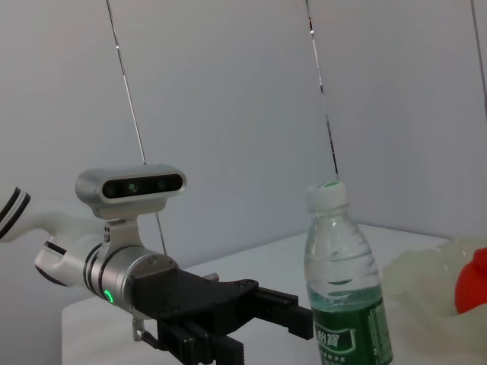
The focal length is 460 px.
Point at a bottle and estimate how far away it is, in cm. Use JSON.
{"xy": [346, 293], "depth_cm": 36.1}
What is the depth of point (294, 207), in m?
0.995
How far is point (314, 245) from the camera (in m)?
0.378
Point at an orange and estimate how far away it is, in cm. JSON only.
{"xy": [473, 280], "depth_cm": 45.4}
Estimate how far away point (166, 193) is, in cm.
37.7
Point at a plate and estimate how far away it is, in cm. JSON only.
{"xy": [426, 293], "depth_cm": 50.7}
